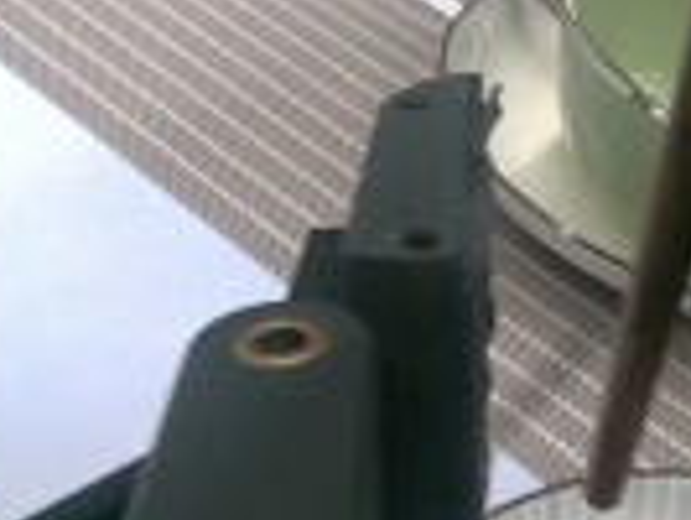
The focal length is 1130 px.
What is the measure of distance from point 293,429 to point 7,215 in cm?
28.6

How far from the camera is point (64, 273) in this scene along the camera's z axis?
1.072 ft

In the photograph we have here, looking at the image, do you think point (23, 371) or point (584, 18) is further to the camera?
point (584, 18)

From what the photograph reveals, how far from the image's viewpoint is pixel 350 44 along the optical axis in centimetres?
42.2

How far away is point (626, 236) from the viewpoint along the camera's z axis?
334 millimetres

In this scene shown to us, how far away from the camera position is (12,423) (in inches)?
11.45

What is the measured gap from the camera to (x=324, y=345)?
0.249 ft

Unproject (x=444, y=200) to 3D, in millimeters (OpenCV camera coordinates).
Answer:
(8, -5, 86)

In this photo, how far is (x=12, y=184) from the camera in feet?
1.141

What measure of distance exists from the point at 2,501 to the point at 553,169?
0.637ft

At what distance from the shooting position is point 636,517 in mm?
251

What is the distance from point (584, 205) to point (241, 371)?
290 mm

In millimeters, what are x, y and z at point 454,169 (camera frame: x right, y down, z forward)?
(9, -7, 92)

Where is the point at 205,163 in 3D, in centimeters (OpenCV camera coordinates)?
(-4.3, -3.1, 36.6)

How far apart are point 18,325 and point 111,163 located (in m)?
0.068

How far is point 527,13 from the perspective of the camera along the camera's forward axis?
1.340 ft

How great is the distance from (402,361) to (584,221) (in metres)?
0.277

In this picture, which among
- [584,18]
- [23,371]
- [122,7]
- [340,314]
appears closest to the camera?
[340,314]

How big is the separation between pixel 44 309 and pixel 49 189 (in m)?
0.046

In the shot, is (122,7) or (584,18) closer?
(584,18)

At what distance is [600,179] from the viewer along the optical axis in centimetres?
33.7

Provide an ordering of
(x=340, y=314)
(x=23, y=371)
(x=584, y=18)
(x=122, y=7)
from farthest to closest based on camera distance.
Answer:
(x=122, y=7) > (x=584, y=18) > (x=23, y=371) > (x=340, y=314)
